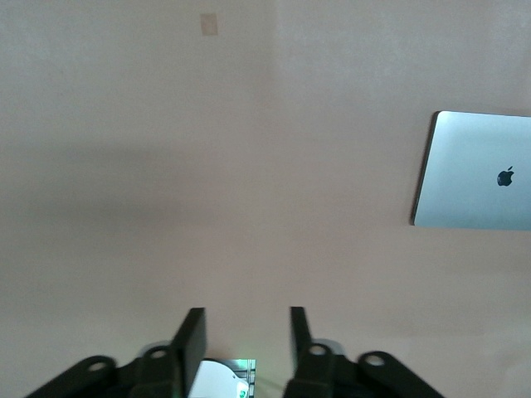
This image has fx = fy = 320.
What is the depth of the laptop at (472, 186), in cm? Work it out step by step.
Real size ≈ 21.2 cm
Opposite edges: (471, 227), (474, 114)
Apparent size = √((474 − 471)² + (227 − 114)²) = 113 px
Depth = focal length × real size / apparent size = 320 × 21.2 / 113 = 60.0 cm
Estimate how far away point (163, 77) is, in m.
0.495
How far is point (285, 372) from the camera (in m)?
0.703
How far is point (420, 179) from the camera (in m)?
0.576
